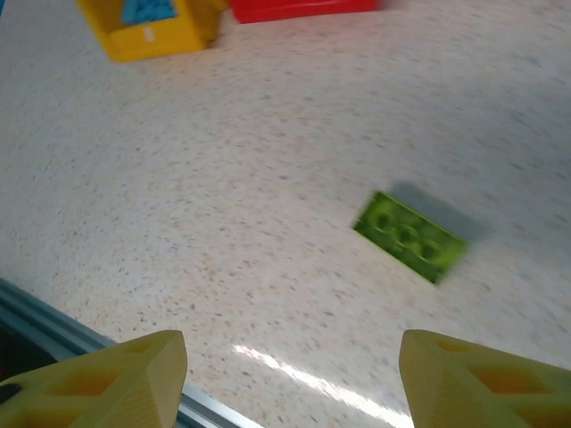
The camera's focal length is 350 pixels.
Q: Camera frame question: should the TCP go up or down to point at the yellow bin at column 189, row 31?
A: It's up.
Q: After a 10 cm push forward along its pointing axis, is the end effector still shy of the yellow bin?
A: Yes
Q: You're trying to reach the lime green lego at column 407, row 235. Move left or right?
A: My answer: right.
Q: Compute the lateral displacement of the yellow bin from the center of the fingertips. (Unit: cm)
A: Approximately 8.7 cm to the left.
